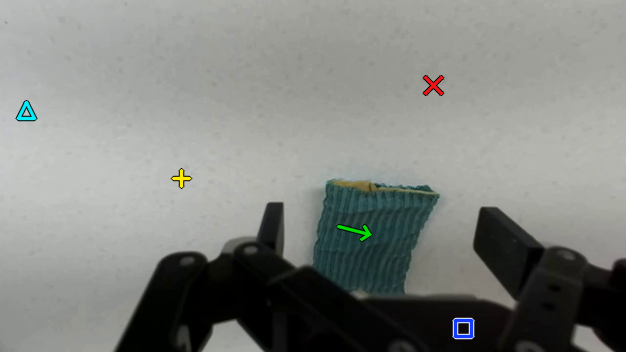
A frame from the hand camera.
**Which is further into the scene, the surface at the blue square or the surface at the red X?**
The surface at the red X.

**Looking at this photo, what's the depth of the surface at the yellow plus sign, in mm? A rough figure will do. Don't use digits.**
Two hundred eighty-three millimetres.

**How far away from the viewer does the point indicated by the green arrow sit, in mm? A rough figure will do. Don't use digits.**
Two hundred seventy millimetres.

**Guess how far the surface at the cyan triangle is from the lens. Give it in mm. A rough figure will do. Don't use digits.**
Two hundred sixty-nine millimetres.

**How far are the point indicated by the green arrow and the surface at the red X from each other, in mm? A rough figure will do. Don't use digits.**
One hundred eighteen millimetres.

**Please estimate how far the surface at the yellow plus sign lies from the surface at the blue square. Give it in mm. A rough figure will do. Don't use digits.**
Two hundred forty-five millimetres.

